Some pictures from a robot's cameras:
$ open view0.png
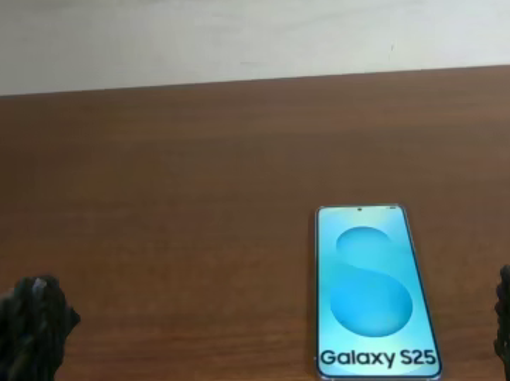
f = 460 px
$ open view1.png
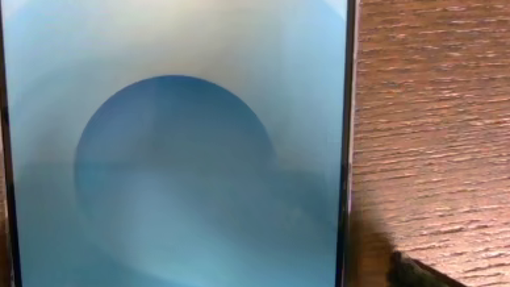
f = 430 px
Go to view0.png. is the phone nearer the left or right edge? right
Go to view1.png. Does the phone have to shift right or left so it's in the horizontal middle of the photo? right
